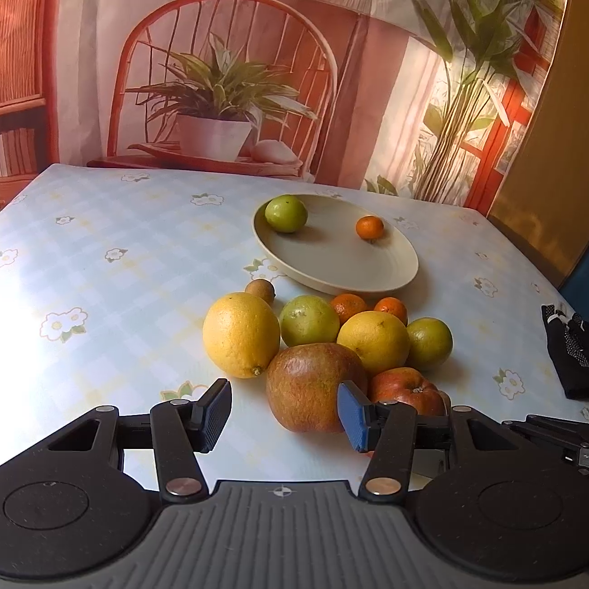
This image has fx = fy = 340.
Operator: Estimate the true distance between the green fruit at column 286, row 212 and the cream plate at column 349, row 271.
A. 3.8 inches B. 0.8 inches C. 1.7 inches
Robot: A
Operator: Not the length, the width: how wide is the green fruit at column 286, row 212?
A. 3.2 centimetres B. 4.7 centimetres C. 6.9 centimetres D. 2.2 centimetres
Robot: B
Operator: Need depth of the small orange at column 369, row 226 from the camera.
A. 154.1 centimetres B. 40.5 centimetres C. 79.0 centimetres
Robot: B
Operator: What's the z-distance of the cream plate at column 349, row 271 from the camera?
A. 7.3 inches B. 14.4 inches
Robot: B
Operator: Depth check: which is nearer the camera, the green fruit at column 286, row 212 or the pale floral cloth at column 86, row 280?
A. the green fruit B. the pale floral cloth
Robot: B
